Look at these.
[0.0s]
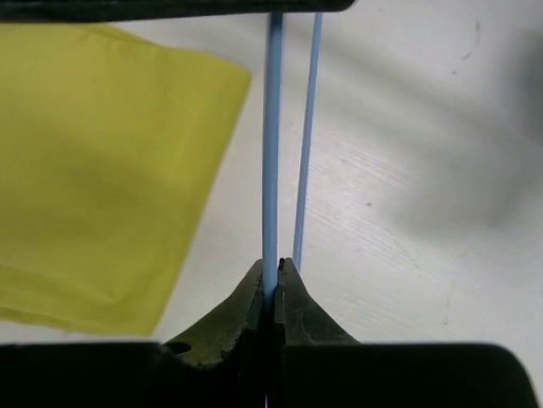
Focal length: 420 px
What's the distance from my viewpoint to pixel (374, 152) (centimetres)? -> 38.0 cm.
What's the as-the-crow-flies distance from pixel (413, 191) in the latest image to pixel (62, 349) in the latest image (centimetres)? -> 37.2 cm.
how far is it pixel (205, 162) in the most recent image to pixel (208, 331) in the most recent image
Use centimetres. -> 28.3 cm.
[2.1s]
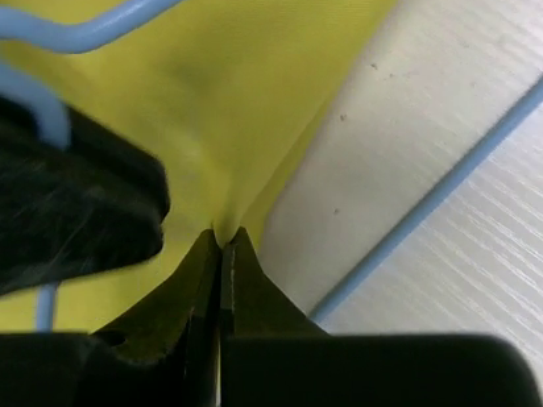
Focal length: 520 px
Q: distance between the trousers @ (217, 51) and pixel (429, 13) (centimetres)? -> 6.3 cm.
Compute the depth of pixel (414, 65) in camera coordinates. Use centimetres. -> 14.8 cm.
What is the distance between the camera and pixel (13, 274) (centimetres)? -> 9.1 cm.
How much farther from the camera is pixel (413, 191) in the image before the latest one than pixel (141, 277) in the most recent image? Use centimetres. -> 19.3 cm.
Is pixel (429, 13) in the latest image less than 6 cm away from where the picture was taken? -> No.
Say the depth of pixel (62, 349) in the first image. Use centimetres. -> 3.4 cm.
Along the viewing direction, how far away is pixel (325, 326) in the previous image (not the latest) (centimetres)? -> 8.4 cm.
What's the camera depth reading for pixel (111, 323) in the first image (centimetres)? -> 34.5 cm.
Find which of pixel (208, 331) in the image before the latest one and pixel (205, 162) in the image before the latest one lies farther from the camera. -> Pixel (205, 162) in the image before the latest one.
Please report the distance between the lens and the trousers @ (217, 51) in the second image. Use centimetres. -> 15.8 cm.
